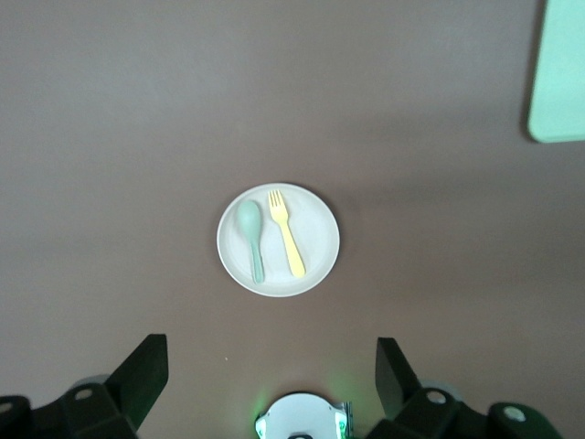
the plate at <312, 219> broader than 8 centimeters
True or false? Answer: true
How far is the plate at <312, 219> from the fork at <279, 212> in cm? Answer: Around 5.7 centimeters.
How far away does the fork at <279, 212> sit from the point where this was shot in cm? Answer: Around 57.0 centimeters.
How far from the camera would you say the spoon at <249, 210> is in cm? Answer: Roughly 56.3 centimeters.
